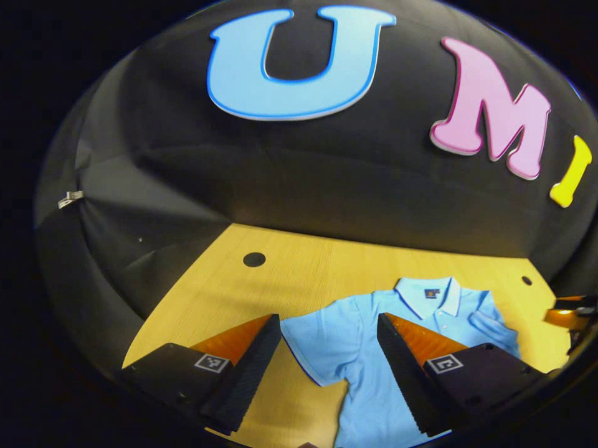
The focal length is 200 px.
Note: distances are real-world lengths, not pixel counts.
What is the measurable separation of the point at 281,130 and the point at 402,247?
17.13 inches

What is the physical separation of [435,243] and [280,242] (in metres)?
0.405

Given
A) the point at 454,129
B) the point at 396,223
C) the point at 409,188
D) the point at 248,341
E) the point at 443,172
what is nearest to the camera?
the point at 248,341

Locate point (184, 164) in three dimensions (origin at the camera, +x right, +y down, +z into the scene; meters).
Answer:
(-0.271, -0.152, 0.388)

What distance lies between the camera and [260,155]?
354 mm

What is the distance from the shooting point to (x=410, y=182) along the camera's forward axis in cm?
32.4

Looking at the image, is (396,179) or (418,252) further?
(418,252)

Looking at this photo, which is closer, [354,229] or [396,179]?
[396,179]

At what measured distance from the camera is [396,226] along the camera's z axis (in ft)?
1.391

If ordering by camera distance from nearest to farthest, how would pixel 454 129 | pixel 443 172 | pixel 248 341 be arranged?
pixel 248 341
pixel 454 129
pixel 443 172

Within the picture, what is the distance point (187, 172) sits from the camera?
1.334ft

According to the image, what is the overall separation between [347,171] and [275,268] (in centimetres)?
27.4

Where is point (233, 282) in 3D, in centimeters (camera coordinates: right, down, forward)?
(-14.1, 13.5, 38.8)

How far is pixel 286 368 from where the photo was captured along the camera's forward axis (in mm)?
218

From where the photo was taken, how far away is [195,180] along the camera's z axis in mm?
425

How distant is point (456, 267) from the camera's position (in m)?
0.406

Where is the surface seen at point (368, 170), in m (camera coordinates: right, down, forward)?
(0.119, -0.108, 0.330)

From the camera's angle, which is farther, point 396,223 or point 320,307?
point 396,223

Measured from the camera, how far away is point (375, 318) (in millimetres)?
297

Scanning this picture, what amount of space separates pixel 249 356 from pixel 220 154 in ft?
1.272

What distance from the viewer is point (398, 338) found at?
0.091m

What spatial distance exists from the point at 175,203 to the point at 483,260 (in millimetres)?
914

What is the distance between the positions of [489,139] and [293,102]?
1.133 ft
